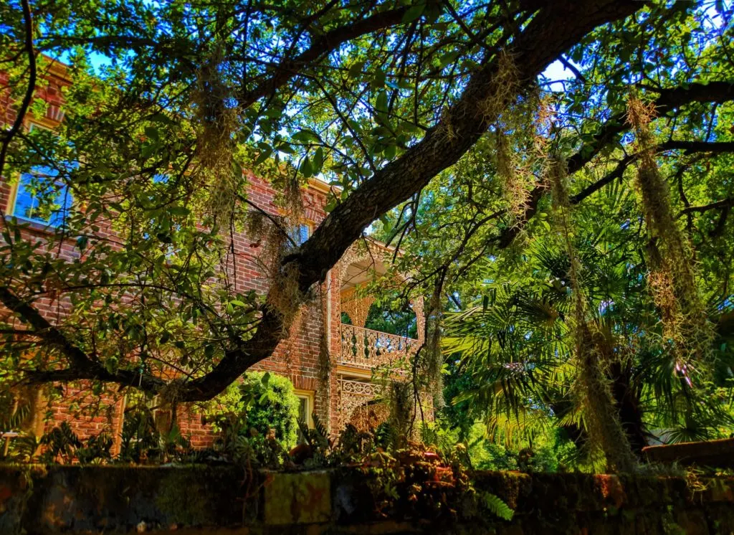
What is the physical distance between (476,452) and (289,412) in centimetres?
525

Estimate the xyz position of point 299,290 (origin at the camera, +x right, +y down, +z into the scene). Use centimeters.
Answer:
(-37, 12, 278)

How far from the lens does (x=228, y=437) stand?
62.3 inches

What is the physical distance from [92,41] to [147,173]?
33.8 inches

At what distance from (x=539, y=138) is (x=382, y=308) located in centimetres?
443

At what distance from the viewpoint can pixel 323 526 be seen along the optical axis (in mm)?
1566

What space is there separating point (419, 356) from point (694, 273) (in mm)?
1884

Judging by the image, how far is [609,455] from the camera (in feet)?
9.08

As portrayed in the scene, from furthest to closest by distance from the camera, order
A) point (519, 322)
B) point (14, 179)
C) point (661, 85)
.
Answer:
1. point (519, 322)
2. point (661, 85)
3. point (14, 179)

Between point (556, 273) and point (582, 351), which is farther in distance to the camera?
point (556, 273)

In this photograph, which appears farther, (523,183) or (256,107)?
(256,107)

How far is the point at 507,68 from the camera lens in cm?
228

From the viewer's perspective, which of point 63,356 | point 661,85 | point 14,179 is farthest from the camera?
point 661,85

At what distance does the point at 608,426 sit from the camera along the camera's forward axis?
2.74 meters

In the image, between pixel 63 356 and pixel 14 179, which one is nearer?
pixel 63 356

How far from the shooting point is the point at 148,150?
9.53 feet

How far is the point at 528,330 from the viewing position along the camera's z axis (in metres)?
5.93

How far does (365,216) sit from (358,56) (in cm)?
224

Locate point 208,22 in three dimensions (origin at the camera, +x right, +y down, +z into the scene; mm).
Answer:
(-1023, -1585, 3283)

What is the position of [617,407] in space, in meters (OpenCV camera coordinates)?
(2.21, 1.24, 4.47)

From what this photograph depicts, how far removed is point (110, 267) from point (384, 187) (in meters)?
1.97

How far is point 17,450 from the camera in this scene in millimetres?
1383

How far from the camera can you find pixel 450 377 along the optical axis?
1936 cm
